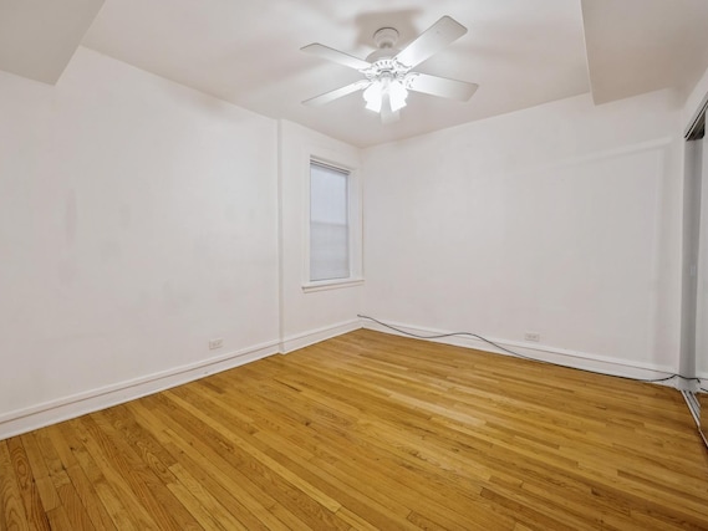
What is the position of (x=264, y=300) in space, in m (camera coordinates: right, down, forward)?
(-0.93, 0.36, 3.30)

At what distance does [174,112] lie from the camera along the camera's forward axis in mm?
2551

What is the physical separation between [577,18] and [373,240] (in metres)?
2.89

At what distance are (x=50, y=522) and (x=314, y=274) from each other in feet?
9.60

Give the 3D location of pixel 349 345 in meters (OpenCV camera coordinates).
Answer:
(-0.06, 0.92, 3.68)

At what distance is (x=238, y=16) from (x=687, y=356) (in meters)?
3.90

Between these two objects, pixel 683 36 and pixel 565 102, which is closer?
pixel 683 36

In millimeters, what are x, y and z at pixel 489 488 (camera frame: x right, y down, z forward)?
(621, 1024, 1486)

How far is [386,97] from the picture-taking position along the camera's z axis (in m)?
2.28

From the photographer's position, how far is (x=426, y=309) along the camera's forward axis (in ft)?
12.8

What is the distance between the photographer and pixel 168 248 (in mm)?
2536

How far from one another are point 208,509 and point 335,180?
3654mm

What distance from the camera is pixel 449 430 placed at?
1947 mm

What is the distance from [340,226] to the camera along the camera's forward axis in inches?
171

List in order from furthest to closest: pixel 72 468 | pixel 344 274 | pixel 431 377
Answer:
pixel 344 274
pixel 431 377
pixel 72 468

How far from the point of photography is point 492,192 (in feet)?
11.1

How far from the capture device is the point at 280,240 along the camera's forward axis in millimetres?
3417

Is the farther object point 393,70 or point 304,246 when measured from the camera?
point 304,246

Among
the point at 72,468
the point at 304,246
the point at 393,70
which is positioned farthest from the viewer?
the point at 304,246

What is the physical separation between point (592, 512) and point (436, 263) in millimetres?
2673

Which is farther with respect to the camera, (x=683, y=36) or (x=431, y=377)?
(x=431, y=377)

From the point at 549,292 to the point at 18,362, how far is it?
4.07 meters

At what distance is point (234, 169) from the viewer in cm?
298
